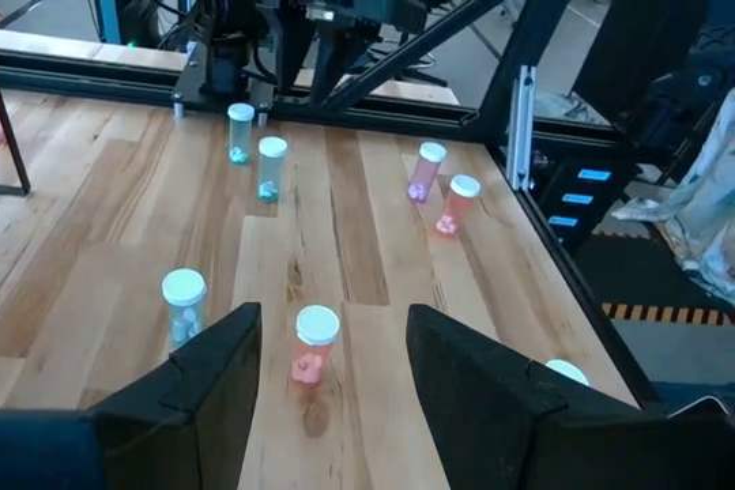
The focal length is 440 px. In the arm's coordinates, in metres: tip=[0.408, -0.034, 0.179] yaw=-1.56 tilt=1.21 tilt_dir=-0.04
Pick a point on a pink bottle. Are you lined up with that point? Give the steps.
Pink bottle: at (315, 343)
Going straight down, the gripper lands: below the image
Offset right in the image ≈ 0.013 m
Offset up in the image ≈ 0.095 m
Image right, in the arm's axes = (cos(yaw), sin(yaw)) = (cos(-1.56), sin(-1.56)) = (0.011, -1.000)
Image up, in the arm's axes = (-sin(yaw), cos(yaw)) = (1.000, 0.011)
Move = offset right · image right + offset up · image up = 0.013 · (0.011, -1.000) + 0.095 · (1.000, 0.011) = (0.095, -0.012) m
New position = tip + move = (0.408, -0.034) + (0.095, -0.012) = (0.503, -0.046) m
Length of the move = √(0.095² + (-0.012)²) = 0.096 m
Lined up (within 0.02 m)? 0.096 ≥ 0.02, so no
